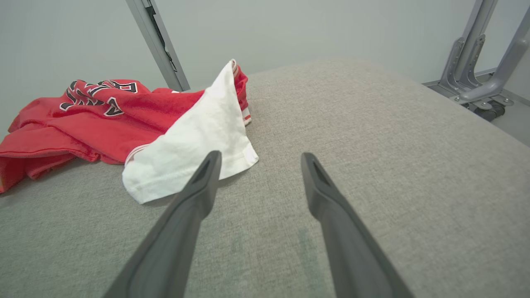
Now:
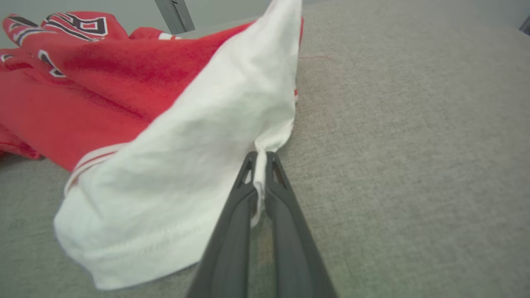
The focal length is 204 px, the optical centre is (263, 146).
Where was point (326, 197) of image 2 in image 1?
[261, 161]
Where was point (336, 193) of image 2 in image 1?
[266, 159]
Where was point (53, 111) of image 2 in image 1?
[111, 132]
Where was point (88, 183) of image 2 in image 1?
[143, 153]
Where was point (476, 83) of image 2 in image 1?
[351, 104]
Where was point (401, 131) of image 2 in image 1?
[304, 130]
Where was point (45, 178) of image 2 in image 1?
[100, 171]
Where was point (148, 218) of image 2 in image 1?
[172, 167]
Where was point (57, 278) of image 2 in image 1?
[114, 212]
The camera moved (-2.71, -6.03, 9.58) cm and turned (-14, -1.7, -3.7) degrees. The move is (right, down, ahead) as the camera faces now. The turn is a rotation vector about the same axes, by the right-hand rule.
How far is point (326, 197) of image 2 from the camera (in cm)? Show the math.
Same point in image 1: (261, 161)
Lens distortion: small
Without the rotation = (261, 161) rotated by (14, 1.7, 3.7) degrees = (268, 111)
Disparity in y = 111 - 197 = -86 px
Pixels from centre = 111 - 146 = -35 px
Depth = (focal length * move down - pixels from centre * move ahead) / disparity = (204 * (-6.03) - (-35) * 9.58) / (-86) = (-1230.12 - (-335.3)) / (-86) = -894.82 / (-86) = 10.4 cm
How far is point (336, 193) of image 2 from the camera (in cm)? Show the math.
Same point in image 1: (266, 159)
Lens distortion: small
Without the rotation = (266, 159) rotated by (14, 1.7, 3.7) degrees = (273, 109)
Disparity in y = 109 - 193 = -84 px
Pixels from centre = 109 - 146 = -37 px
Depth = (focal length * move down - pixels from centre * move ahead) / disparity = (204 * (-6.03) - (-37) * 9.58) / (-84) = (-1230.12 - (-354.46)) / (-84) = -875.66 / (-84) = 10.4 cm
